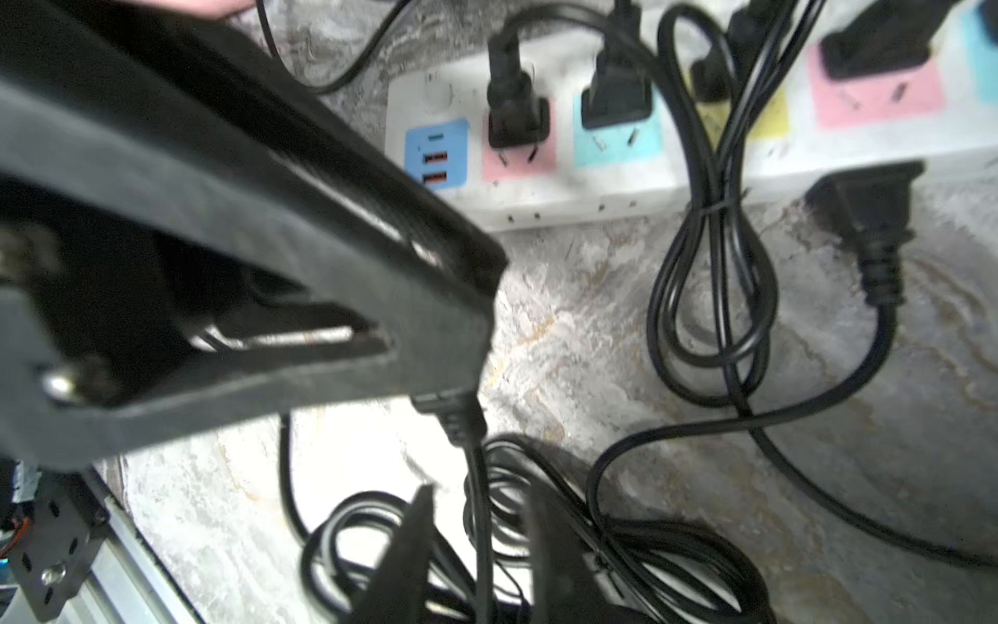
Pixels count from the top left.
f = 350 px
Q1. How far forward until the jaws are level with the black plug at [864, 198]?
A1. 0.065 meters

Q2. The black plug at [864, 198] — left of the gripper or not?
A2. no

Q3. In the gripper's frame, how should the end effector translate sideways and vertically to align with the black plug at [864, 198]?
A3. 0.129 meters to the right, 0.064 meters up

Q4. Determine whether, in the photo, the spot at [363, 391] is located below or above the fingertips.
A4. above

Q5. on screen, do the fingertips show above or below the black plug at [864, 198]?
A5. below

